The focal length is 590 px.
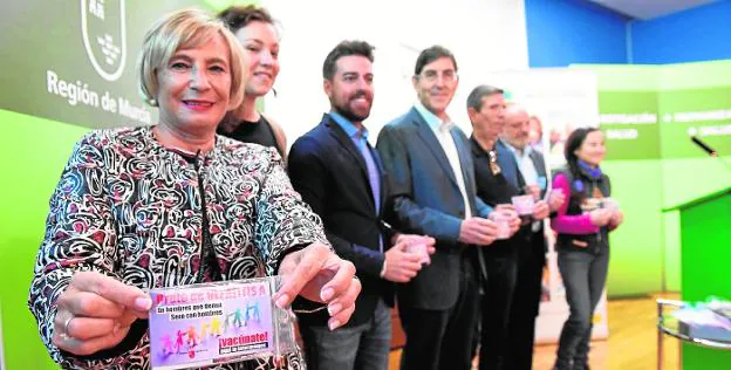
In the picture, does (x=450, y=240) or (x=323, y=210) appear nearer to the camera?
(x=323, y=210)

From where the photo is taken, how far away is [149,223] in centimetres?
108

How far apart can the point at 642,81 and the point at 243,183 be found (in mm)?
6677

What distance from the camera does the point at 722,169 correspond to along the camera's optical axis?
6.91 m

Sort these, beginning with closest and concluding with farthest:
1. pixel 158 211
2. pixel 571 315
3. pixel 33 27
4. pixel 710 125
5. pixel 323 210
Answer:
pixel 158 211
pixel 33 27
pixel 323 210
pixel 571 315
pixel 710 125

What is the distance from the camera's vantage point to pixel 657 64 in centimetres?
763

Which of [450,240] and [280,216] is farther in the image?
[450,240]

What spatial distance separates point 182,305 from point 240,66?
633 millimetres

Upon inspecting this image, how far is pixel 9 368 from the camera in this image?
1.38m

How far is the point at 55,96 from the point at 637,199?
6.62 metres

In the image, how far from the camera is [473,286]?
2.94m

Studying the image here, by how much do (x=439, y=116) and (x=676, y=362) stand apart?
110 inches

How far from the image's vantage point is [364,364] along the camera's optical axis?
232 cm

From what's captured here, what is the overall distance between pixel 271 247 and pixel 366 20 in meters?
3.79

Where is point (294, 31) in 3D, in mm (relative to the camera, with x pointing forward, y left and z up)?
(4188, 501, 1090)

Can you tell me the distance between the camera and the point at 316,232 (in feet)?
3.84

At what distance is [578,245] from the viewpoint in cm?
387

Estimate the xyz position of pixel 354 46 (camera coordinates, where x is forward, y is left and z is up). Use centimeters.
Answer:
(253, 5, 59)

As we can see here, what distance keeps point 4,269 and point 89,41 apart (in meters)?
0.76

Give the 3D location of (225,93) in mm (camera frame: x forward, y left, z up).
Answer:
(1292, 306, 201)

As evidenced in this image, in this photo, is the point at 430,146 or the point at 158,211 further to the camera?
the point at 430,146

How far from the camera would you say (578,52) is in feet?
24.8

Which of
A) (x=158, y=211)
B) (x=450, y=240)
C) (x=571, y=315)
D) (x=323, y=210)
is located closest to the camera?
(x=158, y=211)
